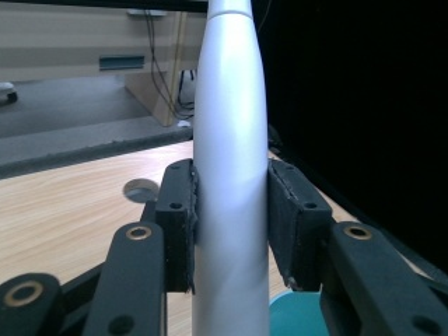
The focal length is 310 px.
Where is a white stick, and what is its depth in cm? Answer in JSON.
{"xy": [231, 298], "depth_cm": 9.1}
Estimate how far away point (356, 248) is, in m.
0.064
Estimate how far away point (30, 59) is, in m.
1.103
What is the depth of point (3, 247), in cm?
30.2
